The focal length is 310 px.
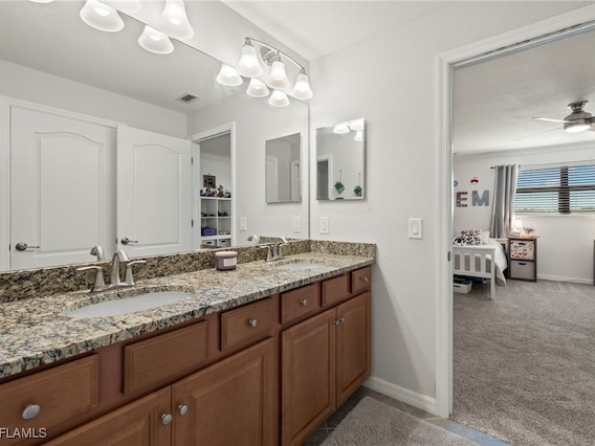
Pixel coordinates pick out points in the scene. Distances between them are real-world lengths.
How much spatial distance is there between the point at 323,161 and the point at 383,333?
130 cm

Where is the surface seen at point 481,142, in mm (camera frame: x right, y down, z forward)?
(3232, -1404, 5264)

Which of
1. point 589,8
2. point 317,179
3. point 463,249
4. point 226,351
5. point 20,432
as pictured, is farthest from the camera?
point 463,249

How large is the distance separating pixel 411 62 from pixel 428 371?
6.28 feet

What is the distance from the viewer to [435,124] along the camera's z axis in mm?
1795

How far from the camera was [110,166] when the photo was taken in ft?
4.54

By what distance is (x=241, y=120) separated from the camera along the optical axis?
204 cm

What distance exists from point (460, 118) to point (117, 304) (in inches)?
171

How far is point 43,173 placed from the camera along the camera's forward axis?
1211 mm

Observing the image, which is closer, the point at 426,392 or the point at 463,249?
the point at 426,392

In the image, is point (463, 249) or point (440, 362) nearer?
point (440, 362)

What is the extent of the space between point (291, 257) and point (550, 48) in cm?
258

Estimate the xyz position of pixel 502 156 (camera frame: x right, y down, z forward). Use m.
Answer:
(4.08, -1.32, 5.95)

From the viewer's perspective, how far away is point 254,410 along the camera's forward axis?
1.22m

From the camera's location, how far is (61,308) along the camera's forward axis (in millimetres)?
1035

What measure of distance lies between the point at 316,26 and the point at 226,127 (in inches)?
34.9

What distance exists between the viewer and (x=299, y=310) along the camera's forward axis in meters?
1.45

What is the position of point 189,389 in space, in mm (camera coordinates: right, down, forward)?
(-339, 527, 986)

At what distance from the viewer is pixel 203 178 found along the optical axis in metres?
1.82

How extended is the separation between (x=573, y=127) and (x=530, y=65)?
60.9 inches

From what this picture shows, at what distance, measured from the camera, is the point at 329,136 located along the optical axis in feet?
7.50

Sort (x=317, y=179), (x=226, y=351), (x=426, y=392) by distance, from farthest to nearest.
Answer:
1. (x=317, y=179)
2. (x=426, y=392)
3. (x=226, y=351)
